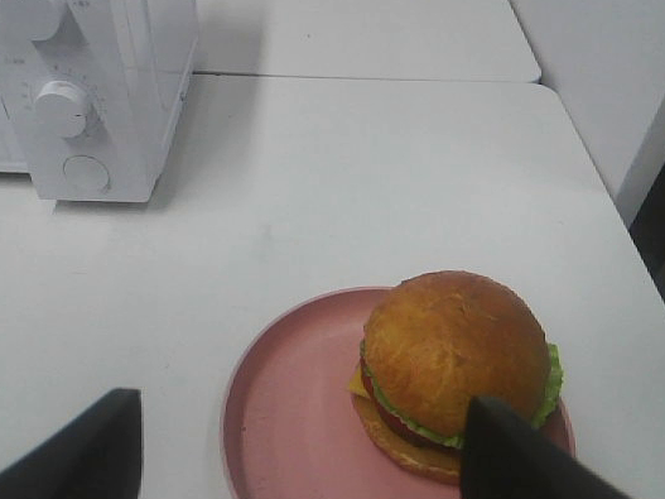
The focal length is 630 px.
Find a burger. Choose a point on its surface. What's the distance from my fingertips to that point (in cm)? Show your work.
Where the fingertips would meet: at (310, 436), depth ≈ 12.0 cm
Burger: at (457, 373), depth ≈ 31.7 cm
Ahead = object depth - fingertip depth = 31.7 - 12.0 = 19.7 cm
Right of the fingertips ≈ 7.4 cm
Down from the fingertips ≈ 1.9 cm
Total distance = sqrt(ahead^2 + right^2 + down^2) = sqrt(19.7^2 + 7.4^2 + 1.9^2) = 21.1 cm
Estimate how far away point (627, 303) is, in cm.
47.1
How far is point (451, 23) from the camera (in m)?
0.788
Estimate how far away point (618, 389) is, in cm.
41.7
